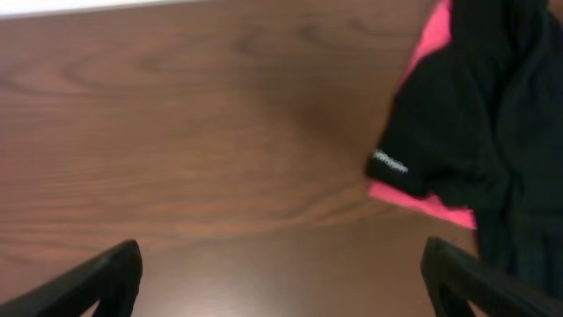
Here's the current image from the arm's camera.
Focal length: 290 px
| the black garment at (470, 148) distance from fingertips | 361 mm |
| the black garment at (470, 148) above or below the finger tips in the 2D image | above |
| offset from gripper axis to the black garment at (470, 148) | 241 mm to the right / 68 mm down |
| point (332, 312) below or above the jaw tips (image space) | below |
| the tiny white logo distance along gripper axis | 253 mm |
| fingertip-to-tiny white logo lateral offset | 125 mm to the right |
